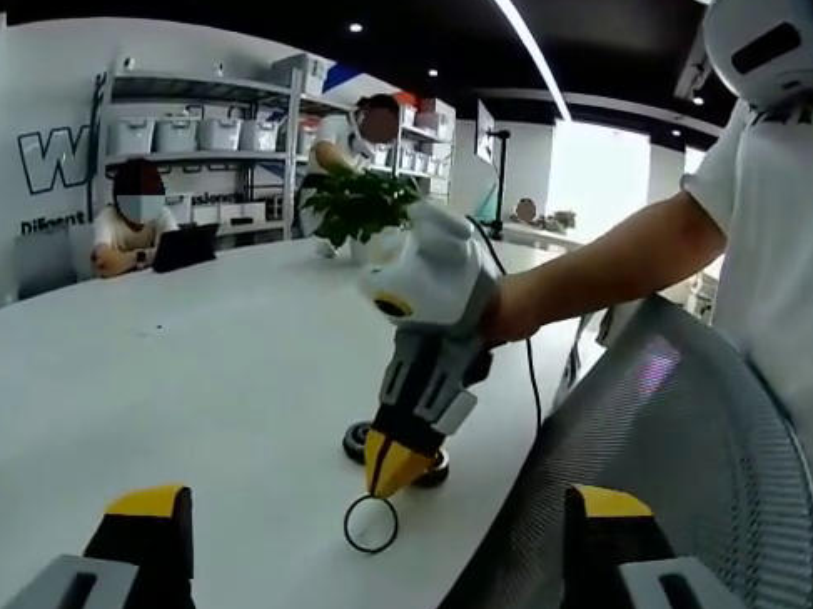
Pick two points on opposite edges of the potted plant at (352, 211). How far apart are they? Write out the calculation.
Physical size: about 26.3 cm
Endpoints: (325, 239), (389, 175)
Size in pixels = sqrt((389 - 325)^2 + (239 - 175)^2) = 91 px
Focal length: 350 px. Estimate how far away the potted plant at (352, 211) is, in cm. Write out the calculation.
Depth = focal length * physical size / size in pixels = 350 * 26.3 / 91 = 101.2 cm
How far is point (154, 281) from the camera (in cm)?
79.3
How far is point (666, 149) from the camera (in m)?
3.785
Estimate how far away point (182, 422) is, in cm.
32.0
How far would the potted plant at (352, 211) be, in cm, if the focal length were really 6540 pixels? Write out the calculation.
Depth = focal length * physical size / size in pixels = 6540 * 26.3 / 91 = 1890.1 cm
